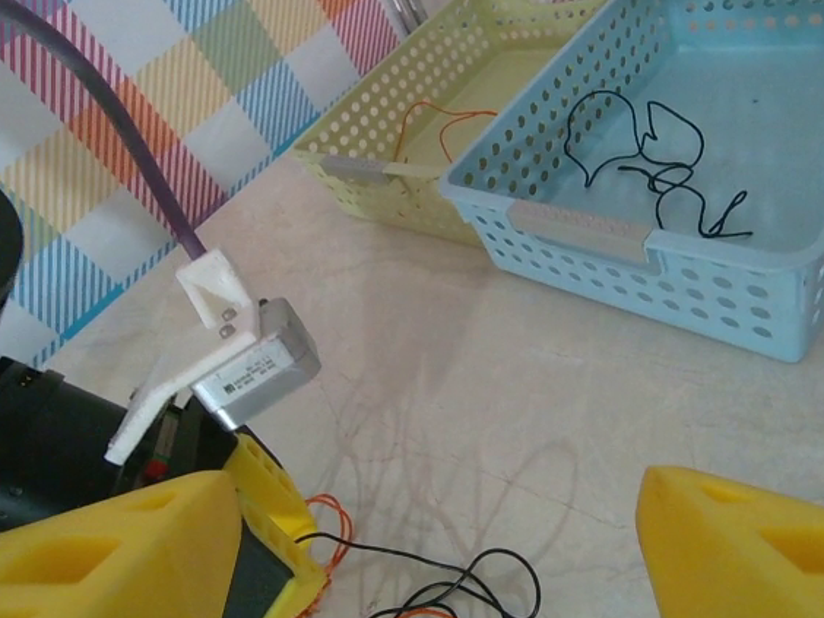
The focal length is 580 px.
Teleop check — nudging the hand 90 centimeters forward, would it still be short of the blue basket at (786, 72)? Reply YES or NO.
NO.
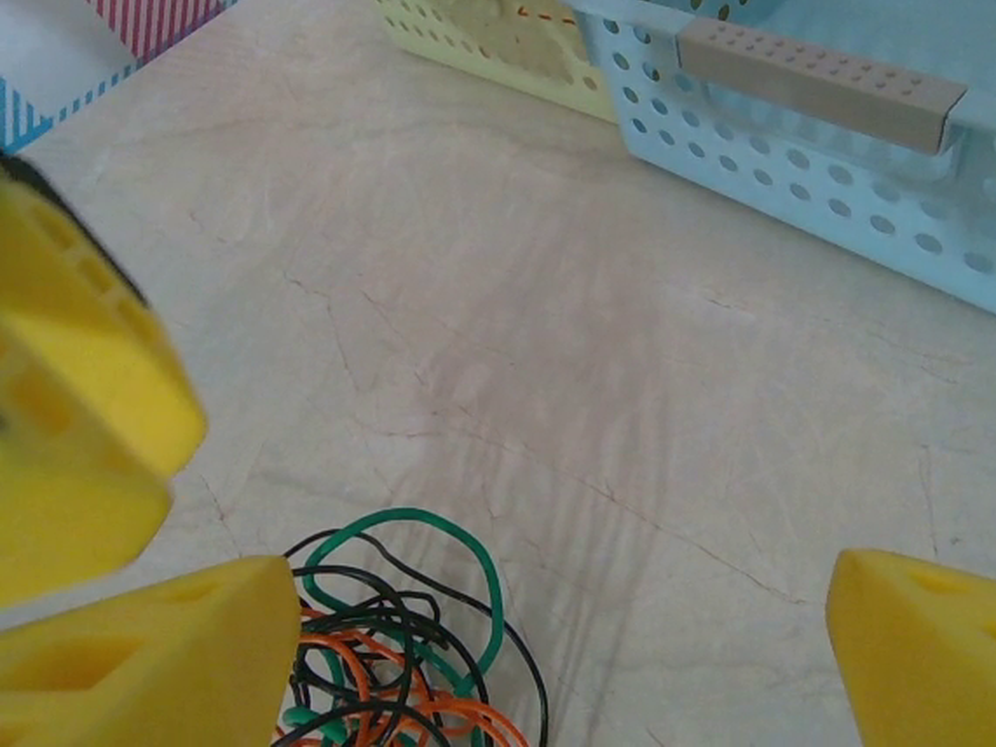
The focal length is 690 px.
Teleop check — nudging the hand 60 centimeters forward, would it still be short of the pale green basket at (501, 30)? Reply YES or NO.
NO.
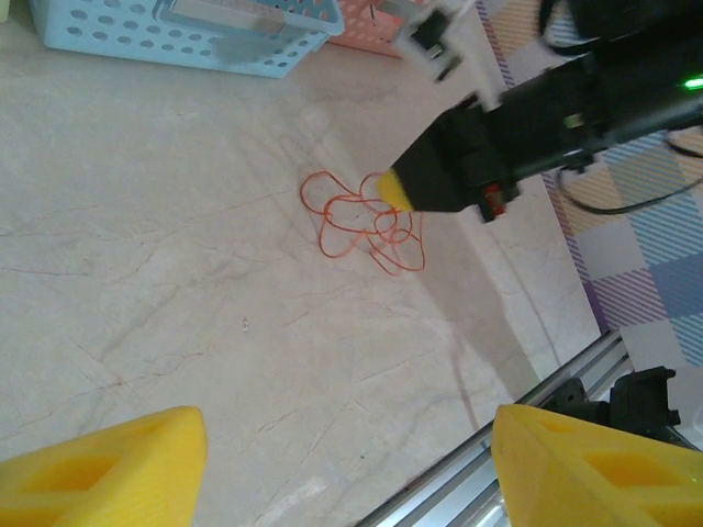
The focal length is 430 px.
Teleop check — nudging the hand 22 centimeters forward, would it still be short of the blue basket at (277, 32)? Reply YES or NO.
YES.
